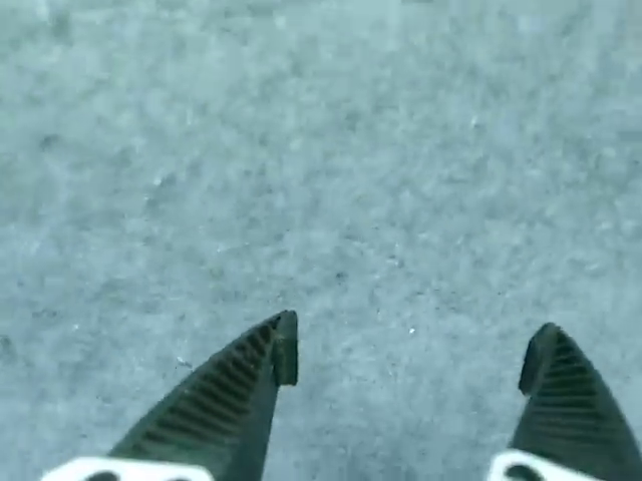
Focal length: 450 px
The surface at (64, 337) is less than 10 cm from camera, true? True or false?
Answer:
False
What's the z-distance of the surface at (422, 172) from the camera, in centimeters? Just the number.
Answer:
15.7
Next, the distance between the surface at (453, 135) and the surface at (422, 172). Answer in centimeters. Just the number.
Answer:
1.6
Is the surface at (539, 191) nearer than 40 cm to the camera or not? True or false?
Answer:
True
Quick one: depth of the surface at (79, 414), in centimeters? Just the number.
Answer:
16.2
